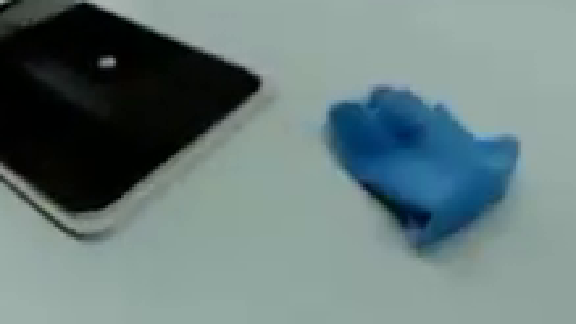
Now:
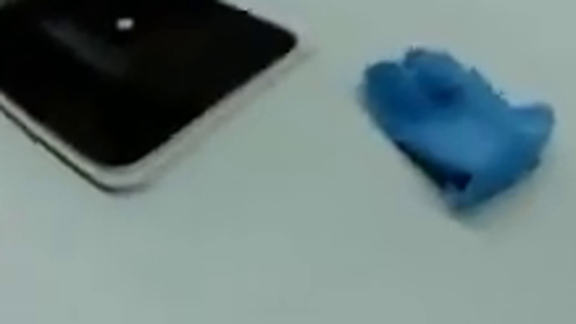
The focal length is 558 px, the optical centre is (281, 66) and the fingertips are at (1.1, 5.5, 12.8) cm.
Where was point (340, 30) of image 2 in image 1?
[304, 71]
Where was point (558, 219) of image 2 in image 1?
[530, 250]
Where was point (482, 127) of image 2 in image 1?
[445, 164]
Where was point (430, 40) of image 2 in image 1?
[394, 79]
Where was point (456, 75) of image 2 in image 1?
[419, 113]
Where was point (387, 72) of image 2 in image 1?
[350, 112]
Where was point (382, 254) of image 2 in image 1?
[346, 294]
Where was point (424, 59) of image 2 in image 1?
[388, 98]
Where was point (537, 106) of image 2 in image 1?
[503, 139]
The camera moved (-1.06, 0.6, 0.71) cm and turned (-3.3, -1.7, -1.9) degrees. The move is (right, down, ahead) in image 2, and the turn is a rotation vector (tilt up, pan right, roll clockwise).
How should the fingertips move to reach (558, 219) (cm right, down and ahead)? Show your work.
Same point in image 1: (530, 250)
Lens distortion: too large to triangulate
Estimated depth ≈ 24.2 cm
Right of the camera ≈ 13.6 cm
Down from the camera ≈ 7.5 cm
Offset = (right, down, depth) - fingertips = (13.6, 7.5, 24.2) - (1.1, 5.5, 12.8) = (12.5, 2.0, 11.4) cm
If I closed now, would that point be between the fingertips? no
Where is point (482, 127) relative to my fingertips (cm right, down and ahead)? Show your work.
Same point in image 1: (445, 164)
Lens distortion: too large to triangulate
Estimated depth ≈ 26.8 cm
Right of the camera ≈ 10.1 cm
Down from the camera ≈ 3.1 cm
Offset = (right, down, depth) - fingertips = (10.1, 3.1, 26.8) - (1.1, 5.5, 12.8) = (9.0, -2.4, 14.0) cm
If I closed now, would that point be between the fingertips? no
